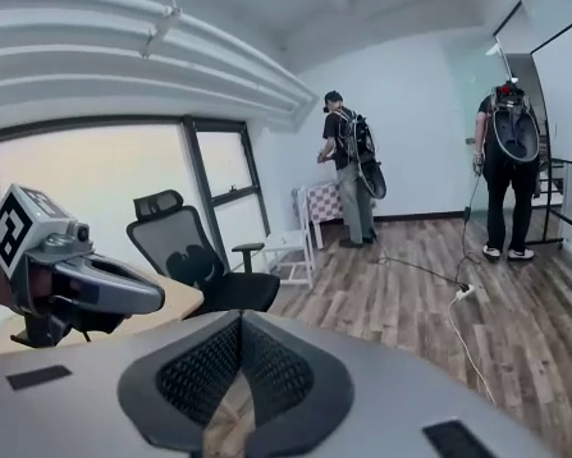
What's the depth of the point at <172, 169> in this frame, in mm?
1478 mm.
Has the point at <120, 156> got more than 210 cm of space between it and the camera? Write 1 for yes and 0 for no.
0
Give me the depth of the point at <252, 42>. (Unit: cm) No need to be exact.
187 cm.
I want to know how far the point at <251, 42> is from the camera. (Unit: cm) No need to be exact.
185 cm.
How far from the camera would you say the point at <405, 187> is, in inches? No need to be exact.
101 in.
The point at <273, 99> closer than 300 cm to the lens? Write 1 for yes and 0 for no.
1
